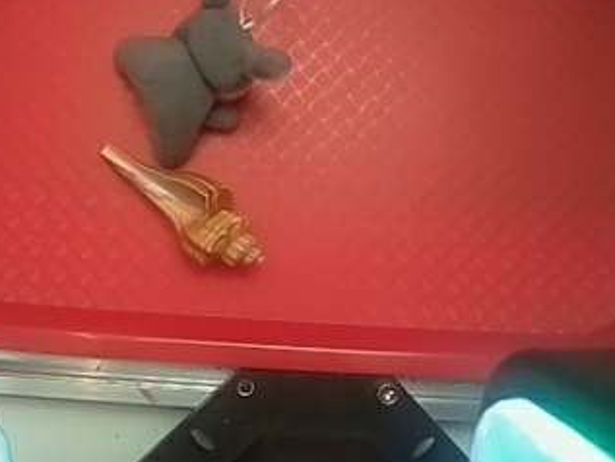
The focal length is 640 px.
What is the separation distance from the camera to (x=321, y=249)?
0.975 feet

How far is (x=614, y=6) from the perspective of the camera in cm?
31.1

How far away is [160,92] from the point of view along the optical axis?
260mm

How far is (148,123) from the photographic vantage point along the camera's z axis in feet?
0.945

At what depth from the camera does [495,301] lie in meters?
0.305

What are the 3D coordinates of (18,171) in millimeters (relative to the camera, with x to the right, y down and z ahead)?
(-134, -27, 284)

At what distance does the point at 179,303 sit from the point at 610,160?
0.691 feet

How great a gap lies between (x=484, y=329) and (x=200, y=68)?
0.172 m

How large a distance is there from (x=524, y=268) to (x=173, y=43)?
18.7 centimetres

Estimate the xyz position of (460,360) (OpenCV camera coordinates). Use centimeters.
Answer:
(6.7, 5.6, 29.3)

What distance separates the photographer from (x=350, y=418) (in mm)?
280

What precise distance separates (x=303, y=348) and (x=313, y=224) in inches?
2.18

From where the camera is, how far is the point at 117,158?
283mm

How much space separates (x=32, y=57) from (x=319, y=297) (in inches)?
6.93

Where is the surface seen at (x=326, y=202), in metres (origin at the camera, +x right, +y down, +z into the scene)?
(0.009, -0.013, 0.298)

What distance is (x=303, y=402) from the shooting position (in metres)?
0.282

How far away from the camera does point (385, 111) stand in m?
0.300

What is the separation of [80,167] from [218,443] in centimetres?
13.6
